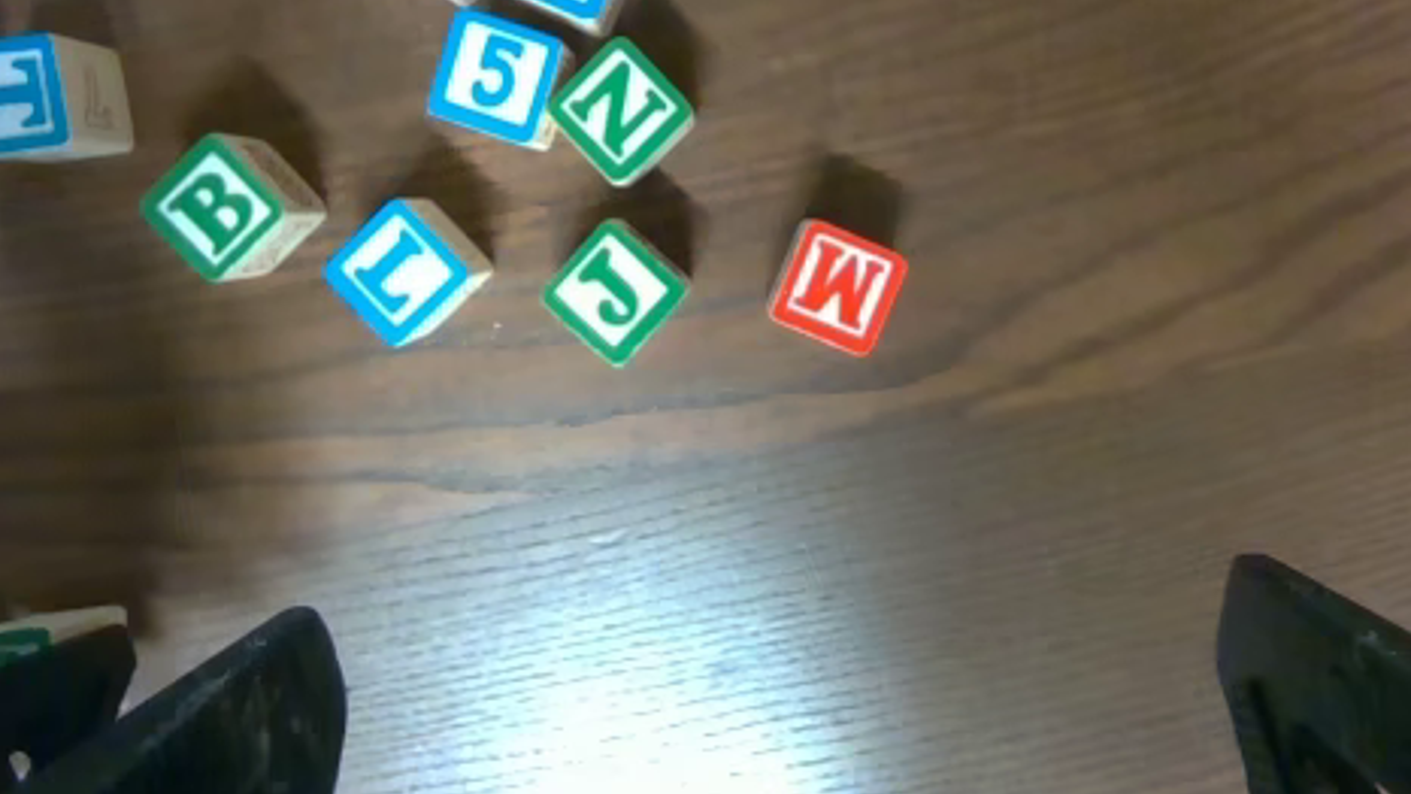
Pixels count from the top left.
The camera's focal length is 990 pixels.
from the camera's view, the blue block @ (504, 62) is, relative to the red block @ (840, 280), on the left.
Vertical direction in the photo, the blue block @ (504, 62) to the red block @ (840, 280): down.
